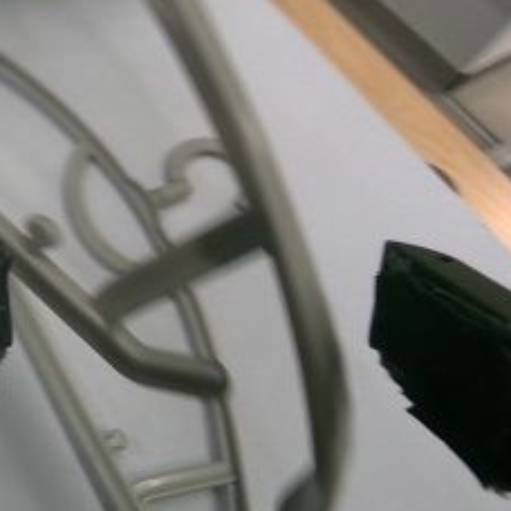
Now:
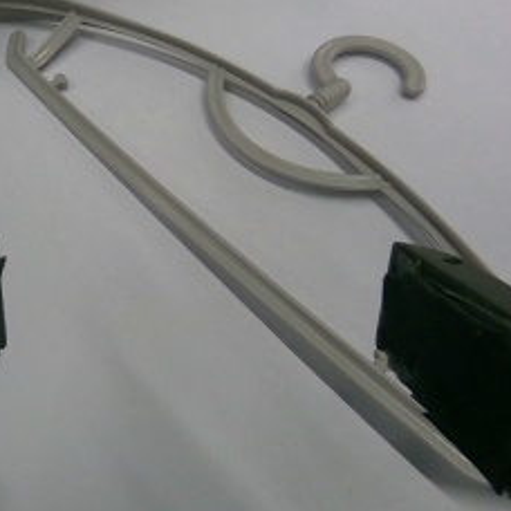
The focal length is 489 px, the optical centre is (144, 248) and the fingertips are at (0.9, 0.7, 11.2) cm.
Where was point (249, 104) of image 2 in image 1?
[103, 181]
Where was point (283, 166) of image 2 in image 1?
[106, 252]
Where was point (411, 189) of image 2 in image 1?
[200, 298]
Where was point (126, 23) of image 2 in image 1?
[22, 72]
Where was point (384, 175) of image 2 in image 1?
[184, 279]
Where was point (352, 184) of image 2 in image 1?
[155, 283]
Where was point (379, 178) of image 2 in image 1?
[180, 280]
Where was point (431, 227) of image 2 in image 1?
[201, 338]
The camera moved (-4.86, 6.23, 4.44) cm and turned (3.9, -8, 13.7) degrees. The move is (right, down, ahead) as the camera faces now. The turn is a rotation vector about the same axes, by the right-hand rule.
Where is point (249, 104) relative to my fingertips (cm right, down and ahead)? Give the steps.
Match in image 1: (103, 181)
Lens distortion: small
With the camera's turn undone = (103, 181) rotated by (-3.9, 8, -13.7) degrees = (160, 218)
Disparity in y = 218 - 104 = 114 px
Pixels from centre = 218 - 248 = -30 px
Depth = (focal length × move down - pixels from centre × move ahead) / disparity = (489 × 6.23 - (-30) × 4.44) / 114 = (3046.47 - (-133.2)) / 114 = 3179.67 / 114 = 27.9 cm
Right of the camera = (x - centre x) × depth / focal length = (249 - 144) × 27.9 / 489 = 6.0 cm
Down from the camera = (y - centre y) × depth / focal length = (104 - 248) × 27.9 / 489 = -8.2 cm
From the fingertips = (right, down, depth) - fingertips = (6.0, -8.2, 27.9) - (0.9, 0.7, 11.2) = (5.1, -8.9, 16.7) cm
Between the fingers? no
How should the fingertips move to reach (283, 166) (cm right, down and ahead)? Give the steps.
Match in image 1: (106, 252)
Lens distortion: small
With the camera's turn undone = (106, 252) rotated by (-3.9, 8, -13.7) degrees = (180, 286)
Disparity in y = 286 - 166 = 120 px
Pixels from centre = 286 - 248 = 38 px
Depth = (focal length × move down - pixels from centre × move ahead) / disparity = (489 × 6.23 - 38 × 4.44) / 120 = (3046.47 - 168.72) / 120 = 2877.75 / 120 = 24.0 cm
Right of the camera = (x - centre x) × depth / focal length = (283 - 144) × 24.0 / 489 = 6.8 cm
Down from the camera = (y - centre y) × depth / focal length = (166 - 248) × 24.0 / 489 = -4.0 cm
From the fingertips = (right, down, depth) - fingertips = (6.8, -4.0, 24.0) - (0.9, 0.7, 11.2) = (5.9, -4.7, 12.8) cm
Between the fingers? no
